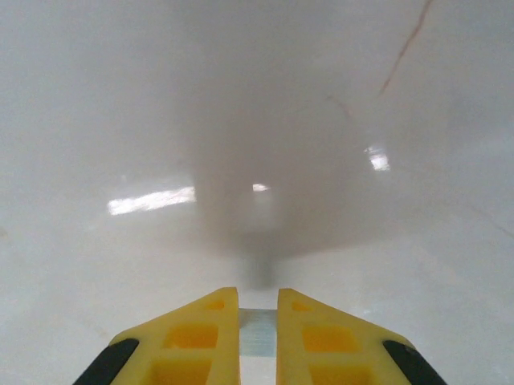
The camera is seventy-seven millimetres above the table.
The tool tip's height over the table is sixteen millimetres.
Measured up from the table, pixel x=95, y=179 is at zero millimetres.
